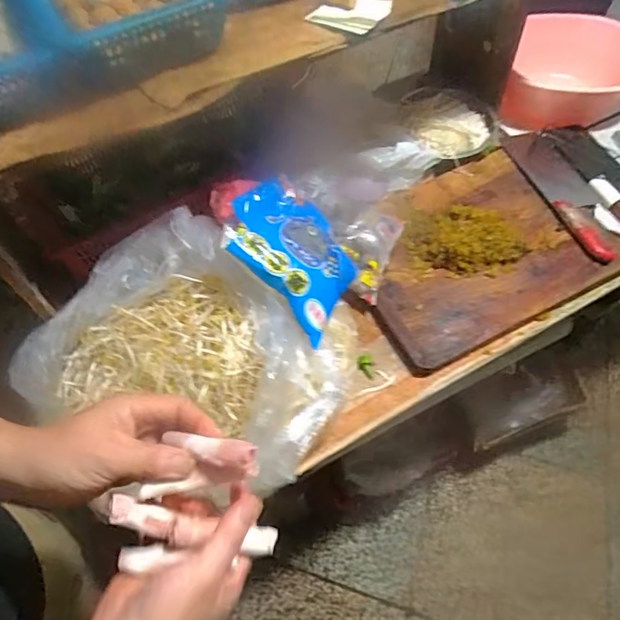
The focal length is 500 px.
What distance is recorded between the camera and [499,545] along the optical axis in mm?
1307

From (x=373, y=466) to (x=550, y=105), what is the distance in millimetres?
810

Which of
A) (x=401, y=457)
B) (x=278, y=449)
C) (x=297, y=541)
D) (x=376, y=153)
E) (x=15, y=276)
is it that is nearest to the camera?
(x=278, y=449)

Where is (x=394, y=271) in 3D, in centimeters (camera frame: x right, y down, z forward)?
(13.3, -6.1, 79.9)

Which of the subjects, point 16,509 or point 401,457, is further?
point 401,457

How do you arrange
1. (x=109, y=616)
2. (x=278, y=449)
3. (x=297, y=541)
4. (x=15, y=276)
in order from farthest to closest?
(x=297, y=541), (x=15, y=276), (x=278, y=449), (x=109, y=616)

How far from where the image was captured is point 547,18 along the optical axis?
0.99m

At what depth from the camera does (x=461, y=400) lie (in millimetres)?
1241

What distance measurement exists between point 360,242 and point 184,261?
263 mm

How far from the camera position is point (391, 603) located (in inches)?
48.39

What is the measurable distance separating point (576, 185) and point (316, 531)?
3.304 feet

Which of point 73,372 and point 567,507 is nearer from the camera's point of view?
point 73,372

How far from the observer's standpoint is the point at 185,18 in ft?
1.79

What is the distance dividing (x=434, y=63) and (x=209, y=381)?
85.9 centimetres

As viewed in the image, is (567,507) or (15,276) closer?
(15,276)

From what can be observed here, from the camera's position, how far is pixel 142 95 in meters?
0.56

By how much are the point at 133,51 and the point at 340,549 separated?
1192 millimetres

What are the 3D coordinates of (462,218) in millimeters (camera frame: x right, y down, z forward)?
(243, -147, 806)

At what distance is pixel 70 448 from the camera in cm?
37.0

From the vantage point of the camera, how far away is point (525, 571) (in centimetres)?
127.1

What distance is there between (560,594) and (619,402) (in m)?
0.56

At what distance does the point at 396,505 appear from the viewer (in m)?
1.33

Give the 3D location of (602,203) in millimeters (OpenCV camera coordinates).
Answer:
(492, -180, 848)
